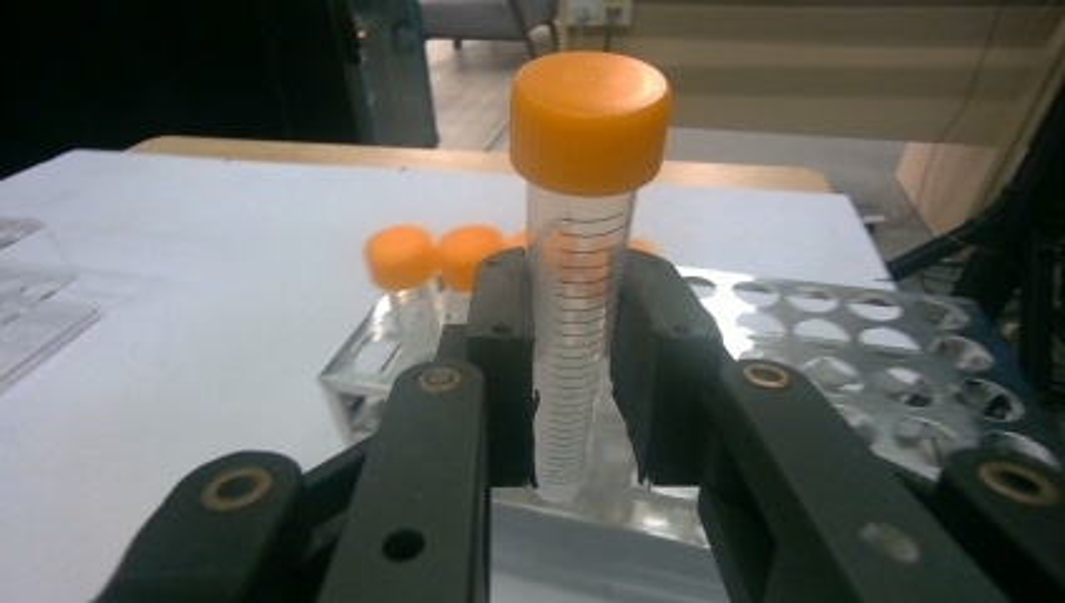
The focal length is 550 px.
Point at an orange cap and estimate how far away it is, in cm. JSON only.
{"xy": [400, 257], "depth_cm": 16.1}
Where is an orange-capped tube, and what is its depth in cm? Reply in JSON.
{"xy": [566, 139], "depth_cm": 6.5}
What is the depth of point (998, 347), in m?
0.201
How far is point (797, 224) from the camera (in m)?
0.420
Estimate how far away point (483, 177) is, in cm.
50.8
